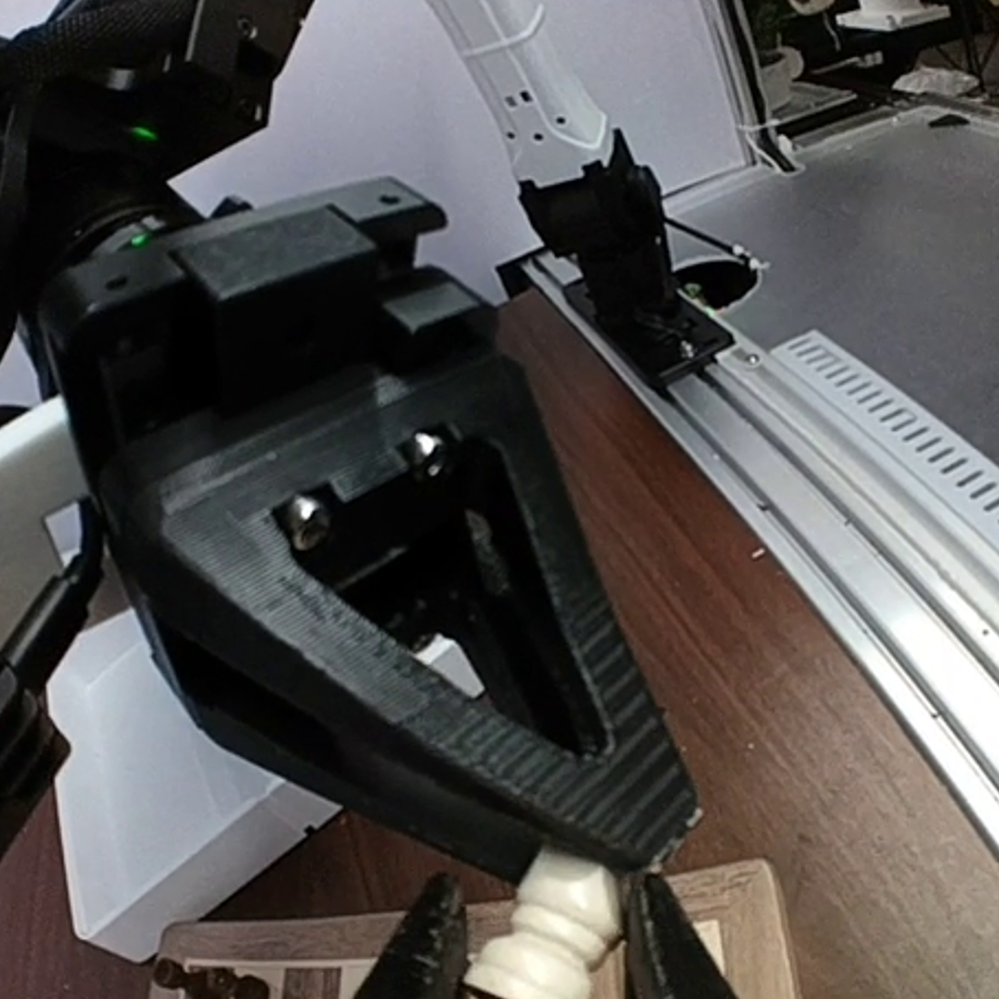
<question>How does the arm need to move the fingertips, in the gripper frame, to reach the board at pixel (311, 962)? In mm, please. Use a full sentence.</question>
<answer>The board is 97 mm left, 187 mm down and 99 mm forward.</answer>
